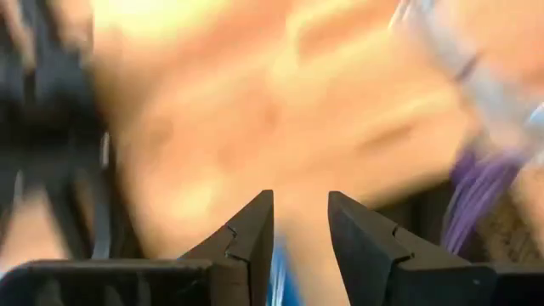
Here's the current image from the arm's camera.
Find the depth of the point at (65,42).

0.272 meters, roughly.

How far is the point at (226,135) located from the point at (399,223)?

It comes to 0.181 meters.

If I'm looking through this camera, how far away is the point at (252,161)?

I'd estimate 0.265 meters.

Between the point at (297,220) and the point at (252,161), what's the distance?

Close to 0.072 meters.

